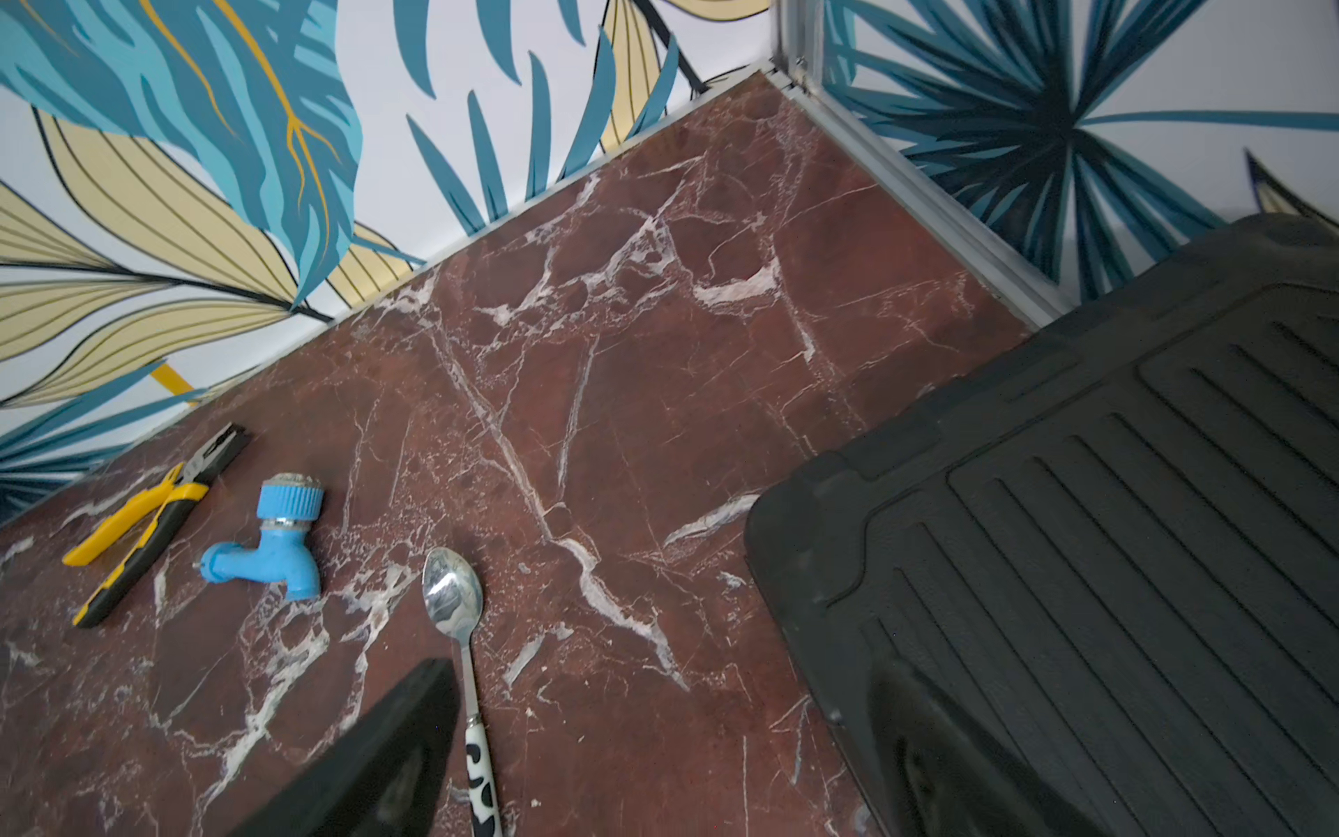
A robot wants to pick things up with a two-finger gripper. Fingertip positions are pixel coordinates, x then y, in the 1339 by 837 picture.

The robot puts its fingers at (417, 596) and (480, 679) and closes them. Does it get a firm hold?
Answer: No

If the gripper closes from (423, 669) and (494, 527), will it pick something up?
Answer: Yes

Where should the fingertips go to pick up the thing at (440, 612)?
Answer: [[425, 610], [496, 573]]

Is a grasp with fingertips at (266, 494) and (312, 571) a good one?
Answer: No

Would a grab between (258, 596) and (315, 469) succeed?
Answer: Yes

